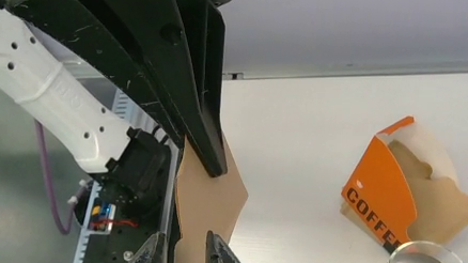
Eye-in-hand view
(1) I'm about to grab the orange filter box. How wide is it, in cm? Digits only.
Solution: 13.4
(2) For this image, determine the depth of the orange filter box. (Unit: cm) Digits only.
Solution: 45.8
